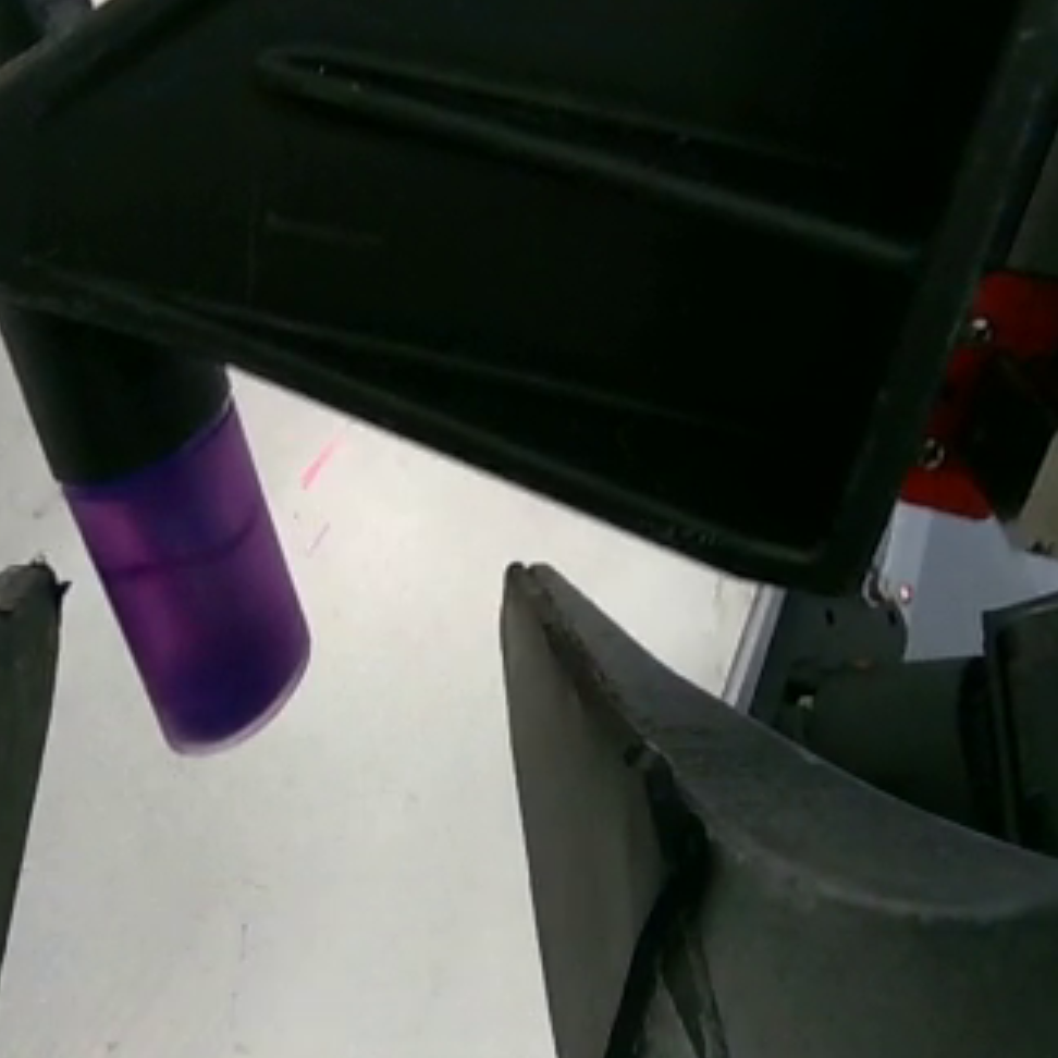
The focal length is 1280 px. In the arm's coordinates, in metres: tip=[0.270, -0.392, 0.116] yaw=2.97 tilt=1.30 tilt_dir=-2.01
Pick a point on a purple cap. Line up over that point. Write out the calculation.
Purple cap: at (187, 602)
Spot straight below the gripper: (296, 582)
Gap right in the picture ≈ -0.023 m
Gap up in the picture ≈ -0.006 m
Picture right, in the arm's axes = (cos(yaw), sin(yaw)) = (cos(2.97), sin(2.97)) = (-0.985, 0.171)
Picture up, in the arm's axes = (-sin(yaw), cos(yaw)) = (-0.171, -0.985)
Move = gap right × picture right + gap up × picture up = -0.023 × (-0.985, 0.171) + (-0.006) × (-0.171, -0.985) = (0.024, 0.002) m
Goal = tip + move = (0.270, -0.392) + (0.024, 0.002) = (0.294, -0.390) m
Distance to move = √(0.024² + 0.002²) = 0.024 m
Lined up before the move (within 0.02 m)? 0.024 ≥ 0.02, so no
